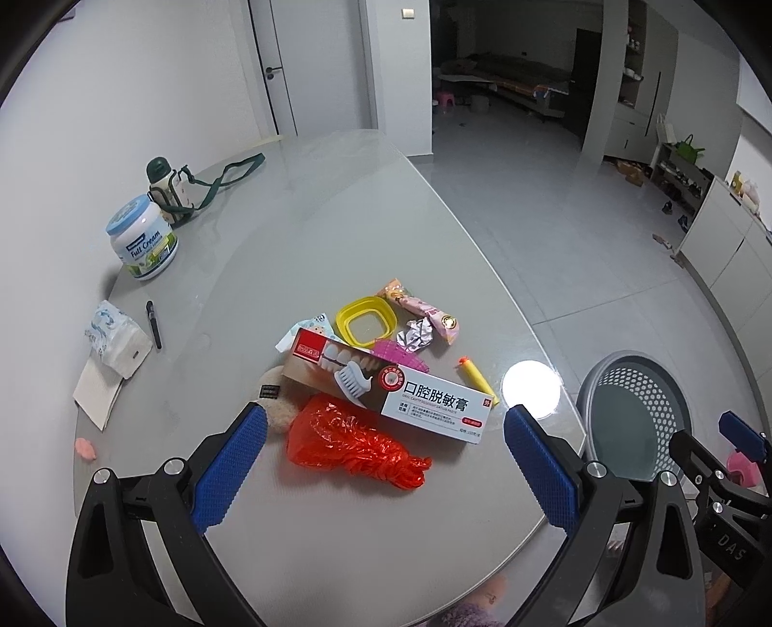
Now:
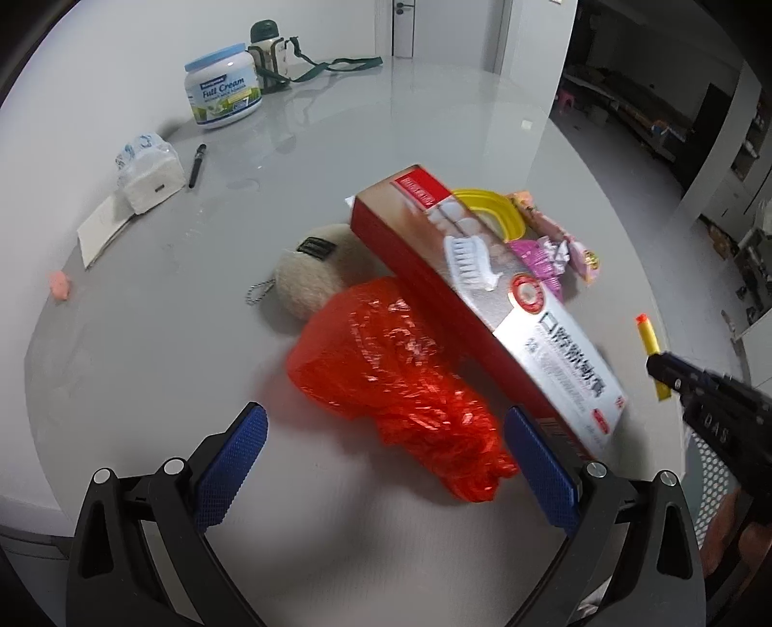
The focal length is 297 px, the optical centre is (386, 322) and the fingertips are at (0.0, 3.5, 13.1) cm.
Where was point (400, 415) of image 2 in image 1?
[351, 458]
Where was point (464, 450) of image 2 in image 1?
[387, 464]
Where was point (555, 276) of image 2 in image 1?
[424, 345]
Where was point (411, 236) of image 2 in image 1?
[316, 383]
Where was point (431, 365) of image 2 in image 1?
[358, 429]
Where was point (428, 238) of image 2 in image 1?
[325, 380]
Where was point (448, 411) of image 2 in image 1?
[373, 448]
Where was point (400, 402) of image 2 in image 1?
[349, 452]
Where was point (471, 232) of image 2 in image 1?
[347, 360]
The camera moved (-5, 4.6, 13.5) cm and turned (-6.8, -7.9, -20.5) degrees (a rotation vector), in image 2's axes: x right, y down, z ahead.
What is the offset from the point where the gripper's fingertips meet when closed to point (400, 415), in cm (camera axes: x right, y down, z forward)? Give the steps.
Same point in image 1: (351, 458)
Lens distortion: too large to triangulate
Estimated depth: about 13.7 cm
Right of the camera = (x - centre x) * depth / focal length = (400 - 386) * 13.7 / 297 = 0.6 cm
Down from the camera = (y - centre y) * depth / focal length = (415 - 322) * 13.7 / 297 = 4.3 cm
From the fingertips = (right, down, depth) - fingertips = (0.6, 4.3, 13.7) - (0.0, 3.5, 13.1) = (0.6, 0.8, 0.6) cm
Would closing now pinch that exact spot? maybe
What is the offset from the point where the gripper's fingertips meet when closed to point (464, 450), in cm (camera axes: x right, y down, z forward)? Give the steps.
Same point in image 1: (387, 464)
Lens distortion: too large to triangulate
Estimated depth: about 13.4 cm
Right of the camera: about 3.9 cm
Down from the camera: about 6.4 cm
From the fingertips = (right, down, depth) - fingertips = (3.9, 6.4, 13.4) - (0.0, 3.5, 13.1) = (3.9, 2.9, 0.3) cm
Would closing now pinch that exact spot? no
